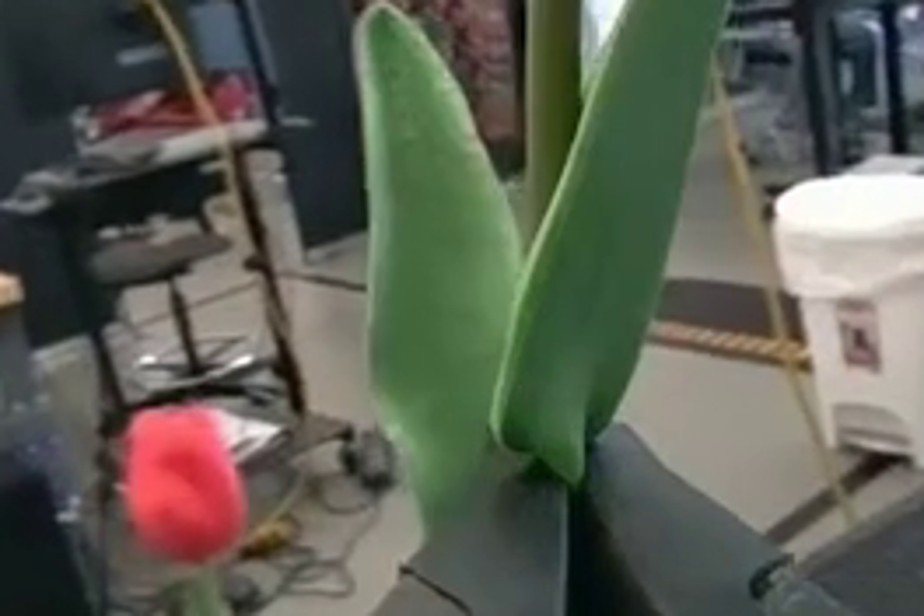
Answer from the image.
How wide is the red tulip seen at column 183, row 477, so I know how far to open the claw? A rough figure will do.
3 cm
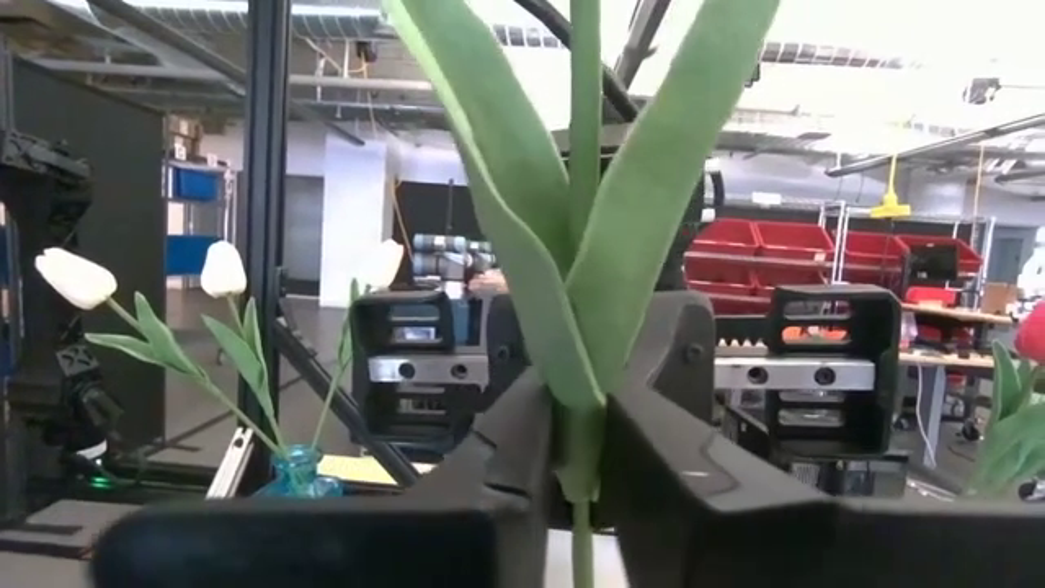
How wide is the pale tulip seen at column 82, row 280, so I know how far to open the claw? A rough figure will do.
3 cm
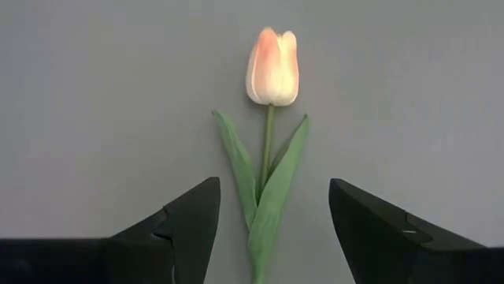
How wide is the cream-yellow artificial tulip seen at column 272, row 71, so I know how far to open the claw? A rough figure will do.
3 cm
